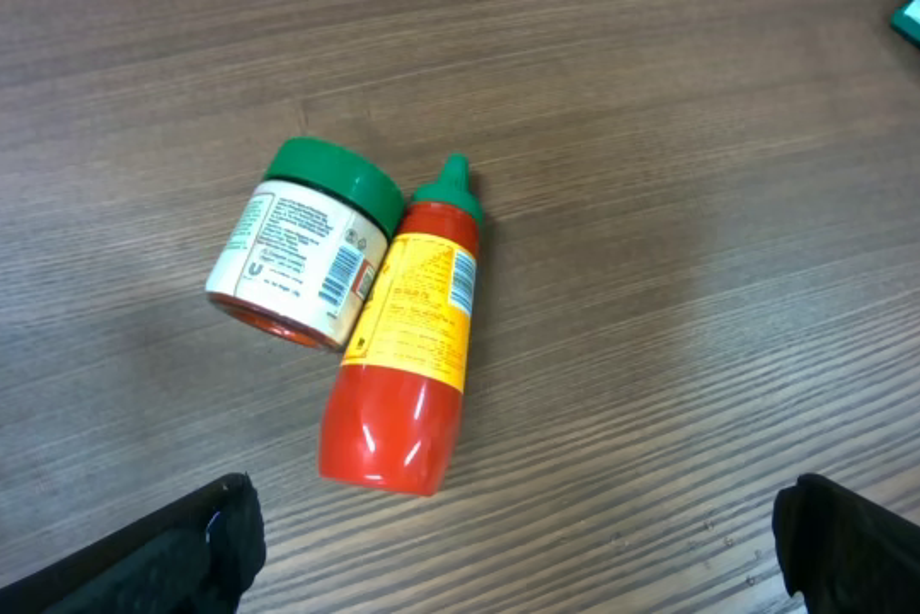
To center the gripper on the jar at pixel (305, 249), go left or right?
Left.
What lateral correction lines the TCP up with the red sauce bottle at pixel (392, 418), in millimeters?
It comes to 57 mm left.
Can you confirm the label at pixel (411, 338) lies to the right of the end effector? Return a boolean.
False
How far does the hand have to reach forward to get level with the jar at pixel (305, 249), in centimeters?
Estimated 15.2 cm.
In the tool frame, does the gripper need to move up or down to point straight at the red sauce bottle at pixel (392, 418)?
You'd move down.
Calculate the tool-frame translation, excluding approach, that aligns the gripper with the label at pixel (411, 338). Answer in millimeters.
It's 51 mm left and 48 mm down.
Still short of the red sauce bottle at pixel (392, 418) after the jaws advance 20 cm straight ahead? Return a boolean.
False
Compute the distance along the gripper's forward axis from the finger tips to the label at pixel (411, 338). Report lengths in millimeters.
145 mm from the fingertips.
